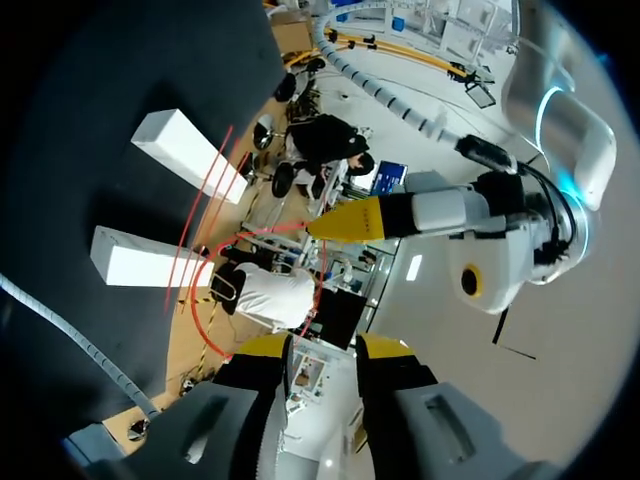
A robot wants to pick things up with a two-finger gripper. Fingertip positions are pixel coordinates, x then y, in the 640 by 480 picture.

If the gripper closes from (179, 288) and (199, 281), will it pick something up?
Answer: Yes

